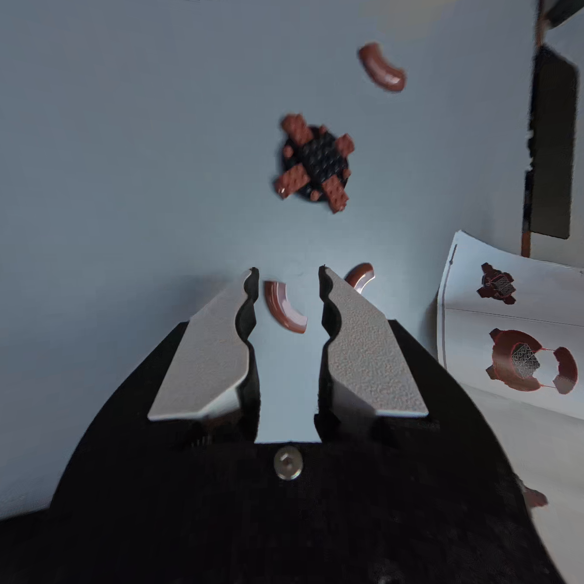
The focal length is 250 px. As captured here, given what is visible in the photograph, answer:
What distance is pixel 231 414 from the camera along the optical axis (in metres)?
0.070

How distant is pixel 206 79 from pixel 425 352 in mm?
236

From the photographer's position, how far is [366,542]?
0.133 feet

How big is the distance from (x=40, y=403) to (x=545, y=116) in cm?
62.6

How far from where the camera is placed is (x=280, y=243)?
0.211 meters

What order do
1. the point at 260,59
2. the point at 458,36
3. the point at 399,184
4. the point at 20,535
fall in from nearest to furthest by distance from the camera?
the point at 20,535
the point at 260,59
the point at 399,184
the point at 458,36

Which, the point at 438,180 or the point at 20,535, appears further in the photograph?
the point at 438,180

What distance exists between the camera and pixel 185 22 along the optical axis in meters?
0.179

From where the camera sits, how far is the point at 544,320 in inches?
9.15

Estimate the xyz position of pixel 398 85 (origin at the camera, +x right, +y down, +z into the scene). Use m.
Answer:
(0.105, -0.203, 0.240)

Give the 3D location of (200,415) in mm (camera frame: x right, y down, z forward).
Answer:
(-23, 32, 63)

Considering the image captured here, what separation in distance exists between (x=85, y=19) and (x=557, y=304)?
451 millimetres

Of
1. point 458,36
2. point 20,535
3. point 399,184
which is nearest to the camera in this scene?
point 20,535

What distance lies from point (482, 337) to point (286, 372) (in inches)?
7.52

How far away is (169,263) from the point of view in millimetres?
181

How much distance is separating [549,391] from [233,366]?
0.899ft

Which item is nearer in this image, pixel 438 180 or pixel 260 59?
pixel 260 59

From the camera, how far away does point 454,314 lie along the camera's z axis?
10.08 inches

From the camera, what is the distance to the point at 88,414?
165 mm

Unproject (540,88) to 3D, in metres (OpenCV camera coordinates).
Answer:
(0.337, -0.276, 0.332)

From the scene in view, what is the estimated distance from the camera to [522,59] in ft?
1.039

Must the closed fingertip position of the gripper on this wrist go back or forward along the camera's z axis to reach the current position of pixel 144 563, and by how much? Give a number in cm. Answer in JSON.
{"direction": "back", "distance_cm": 11.5}

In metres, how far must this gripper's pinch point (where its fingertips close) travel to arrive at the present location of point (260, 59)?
0.183

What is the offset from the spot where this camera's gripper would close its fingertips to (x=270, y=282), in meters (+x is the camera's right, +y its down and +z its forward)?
(-0.016, 0.005, 0.047)

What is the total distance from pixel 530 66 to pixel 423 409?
1.652 feet

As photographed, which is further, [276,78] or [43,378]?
[276,78]

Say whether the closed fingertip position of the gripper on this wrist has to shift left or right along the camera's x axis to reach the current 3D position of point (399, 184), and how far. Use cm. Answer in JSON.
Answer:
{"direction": "right", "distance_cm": 11.3}
